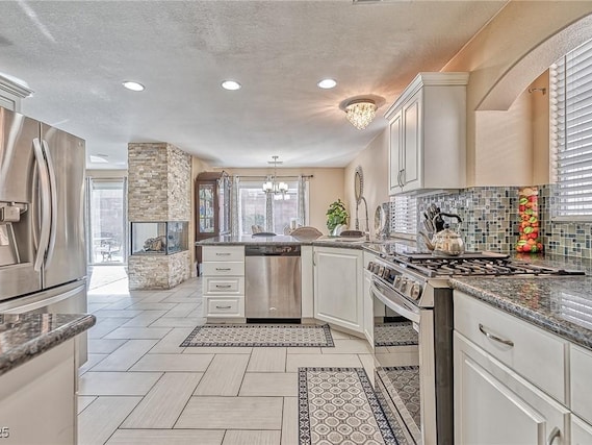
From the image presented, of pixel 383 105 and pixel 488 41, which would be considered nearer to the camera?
pixel 488 41

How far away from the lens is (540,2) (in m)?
1.75

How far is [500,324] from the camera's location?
3.69ft

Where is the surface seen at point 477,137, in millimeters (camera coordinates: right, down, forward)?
(1228, -581, 2281)

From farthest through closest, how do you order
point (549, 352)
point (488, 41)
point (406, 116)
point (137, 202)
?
point (137, 202) → point (406, 116) → point (488, 41) → point (549, 352)

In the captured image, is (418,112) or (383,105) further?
(383,105)

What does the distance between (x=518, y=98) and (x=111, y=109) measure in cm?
391

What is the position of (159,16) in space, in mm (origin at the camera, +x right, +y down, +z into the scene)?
(-854, -1287, 2011)

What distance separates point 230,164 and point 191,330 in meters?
4.79

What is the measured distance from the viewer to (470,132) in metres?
2.33

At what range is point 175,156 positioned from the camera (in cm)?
562

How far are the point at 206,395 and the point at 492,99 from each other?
106 inches

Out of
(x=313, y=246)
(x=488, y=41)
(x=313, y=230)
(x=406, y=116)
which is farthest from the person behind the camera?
(x=313, y=230)

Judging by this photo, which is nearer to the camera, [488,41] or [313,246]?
[488,41]

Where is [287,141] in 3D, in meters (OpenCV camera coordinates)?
(-0.14, -1.31, 5.30)

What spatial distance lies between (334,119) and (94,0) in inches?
112

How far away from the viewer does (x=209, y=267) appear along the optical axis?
355 cm

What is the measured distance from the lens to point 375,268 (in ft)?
7.27

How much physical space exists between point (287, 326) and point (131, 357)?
1513mm

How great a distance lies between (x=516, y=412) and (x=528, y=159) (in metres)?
1.79

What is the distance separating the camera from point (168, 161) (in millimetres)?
5323

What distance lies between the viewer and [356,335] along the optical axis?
3.16m

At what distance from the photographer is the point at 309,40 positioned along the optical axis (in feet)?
7.63
